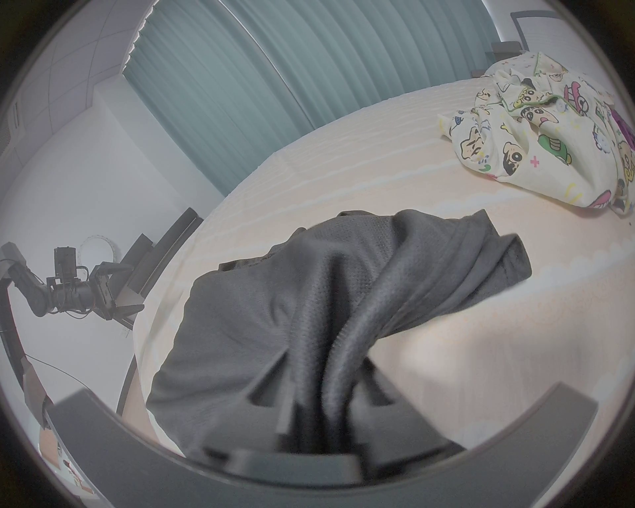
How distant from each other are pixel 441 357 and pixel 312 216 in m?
0.190

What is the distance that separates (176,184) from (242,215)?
2.126 metres

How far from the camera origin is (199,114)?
1265 mm

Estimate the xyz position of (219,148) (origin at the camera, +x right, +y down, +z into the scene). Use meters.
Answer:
(-1.102, -1.199, 1.582)

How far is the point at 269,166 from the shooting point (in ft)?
2.415

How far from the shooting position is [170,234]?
5.328 feet

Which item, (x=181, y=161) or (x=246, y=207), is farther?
(x=181, y=161)

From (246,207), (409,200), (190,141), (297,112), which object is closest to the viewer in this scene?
(409,200)

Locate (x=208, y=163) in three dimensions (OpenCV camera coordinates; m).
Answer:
(-1.357, -1.142, 1.775)

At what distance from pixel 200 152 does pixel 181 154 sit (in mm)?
306

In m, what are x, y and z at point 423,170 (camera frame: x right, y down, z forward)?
(0.119, -0.094, 0.161)

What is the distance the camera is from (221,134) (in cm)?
144.8

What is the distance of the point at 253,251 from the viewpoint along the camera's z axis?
9.32 inches

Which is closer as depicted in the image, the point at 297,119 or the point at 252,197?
the point at 252,197

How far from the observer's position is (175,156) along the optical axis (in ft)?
5.215

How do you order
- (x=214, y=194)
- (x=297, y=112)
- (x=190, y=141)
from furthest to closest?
(x=214, y=194) → (x=190, y=141) → (x=297, y=112)

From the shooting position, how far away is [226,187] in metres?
2.052

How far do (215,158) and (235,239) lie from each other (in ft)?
6.841

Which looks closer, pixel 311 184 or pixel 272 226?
pixel 272 226

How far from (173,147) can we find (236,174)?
3.201 feet

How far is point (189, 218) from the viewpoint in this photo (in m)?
1.826

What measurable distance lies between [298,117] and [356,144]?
50.77 inches

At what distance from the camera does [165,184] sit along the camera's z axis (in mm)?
1541
